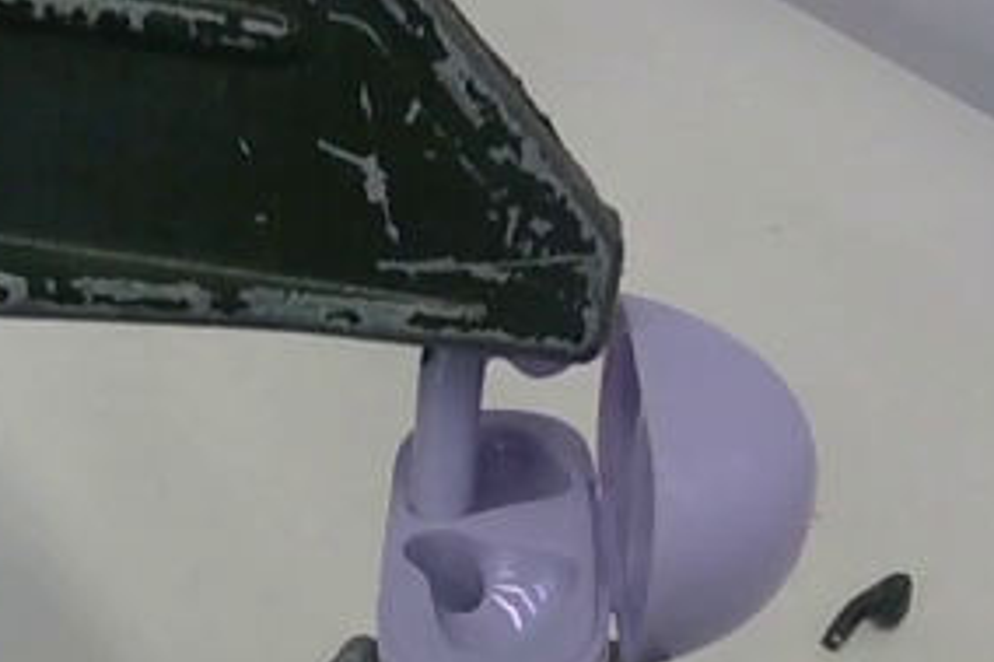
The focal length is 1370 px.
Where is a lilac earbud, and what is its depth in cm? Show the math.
Location: (526, 551)
Endpoints: (383, 570), (789, 570)
Span in pixels = 789 - 383 = 406 px
Physical span ≈ 3.6 cm
Depth = focal length × physical span / span in pixels = 1370 × 3.6 / 406 = 12.1 cm
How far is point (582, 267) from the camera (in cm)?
11.9
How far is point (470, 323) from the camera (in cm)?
11.9
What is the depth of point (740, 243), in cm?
55.1
